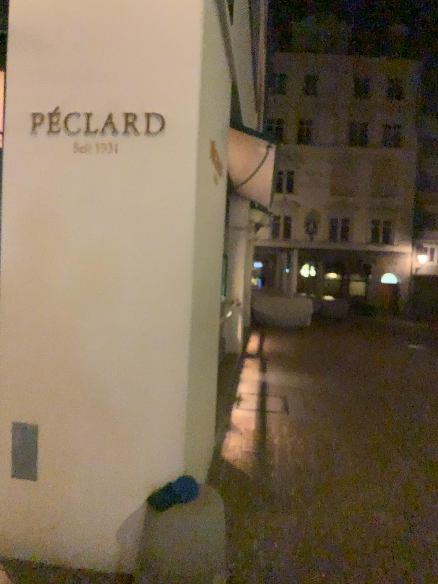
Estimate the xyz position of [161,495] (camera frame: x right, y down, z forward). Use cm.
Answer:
(-26, 96, 226)

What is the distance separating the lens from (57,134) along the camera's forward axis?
245 centimetres

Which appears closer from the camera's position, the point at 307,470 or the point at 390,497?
the point at 390,497

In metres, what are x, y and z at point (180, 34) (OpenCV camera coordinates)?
(-0.18, -1.18, 2.32)

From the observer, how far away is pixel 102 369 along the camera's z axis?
2.45 m

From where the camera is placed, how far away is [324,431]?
4.76 metres

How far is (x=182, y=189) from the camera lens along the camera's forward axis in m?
2.35

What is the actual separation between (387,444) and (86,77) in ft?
13.3

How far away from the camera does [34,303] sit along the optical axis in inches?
98.8

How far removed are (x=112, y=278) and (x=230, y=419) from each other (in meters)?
2.82

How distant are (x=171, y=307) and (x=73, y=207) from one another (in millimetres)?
701

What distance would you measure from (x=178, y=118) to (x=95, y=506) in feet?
6.42

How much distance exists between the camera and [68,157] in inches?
96.3

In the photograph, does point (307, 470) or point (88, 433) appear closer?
point (88, 433)

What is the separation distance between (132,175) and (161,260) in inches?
17.1

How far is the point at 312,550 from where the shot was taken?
2807 mm

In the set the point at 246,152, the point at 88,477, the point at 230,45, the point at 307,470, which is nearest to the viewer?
the point at 88,477

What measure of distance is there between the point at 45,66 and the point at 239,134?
1.86 m

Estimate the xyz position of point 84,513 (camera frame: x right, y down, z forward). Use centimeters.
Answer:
(-68, 115, 250)

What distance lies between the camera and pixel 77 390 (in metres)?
2.48

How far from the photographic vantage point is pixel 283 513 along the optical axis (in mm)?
3172

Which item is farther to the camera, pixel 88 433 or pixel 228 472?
pixel 228 472

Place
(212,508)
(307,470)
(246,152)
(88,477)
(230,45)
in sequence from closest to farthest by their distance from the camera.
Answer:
(212,508), (88,477), (230,45), (307,470), (246,152)
